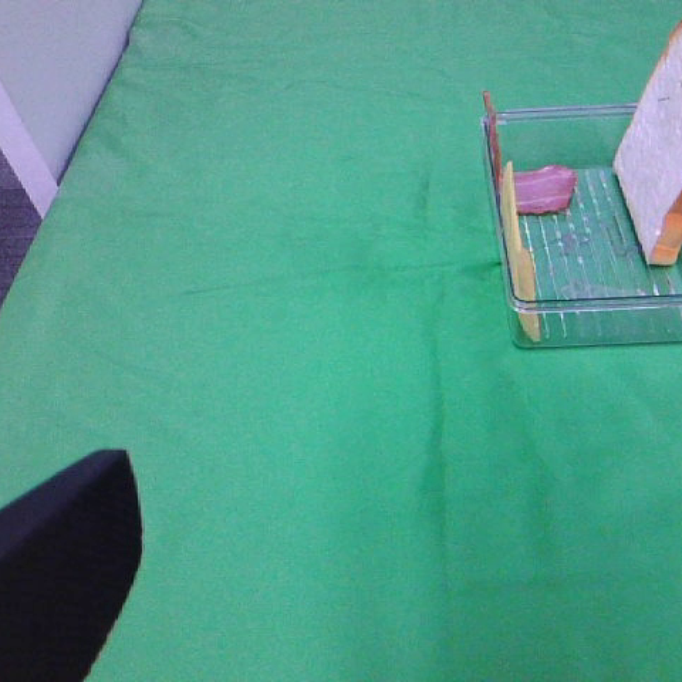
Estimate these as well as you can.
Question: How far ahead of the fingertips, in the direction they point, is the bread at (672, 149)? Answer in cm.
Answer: approx. 34.9 cm

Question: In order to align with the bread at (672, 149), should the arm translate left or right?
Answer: right

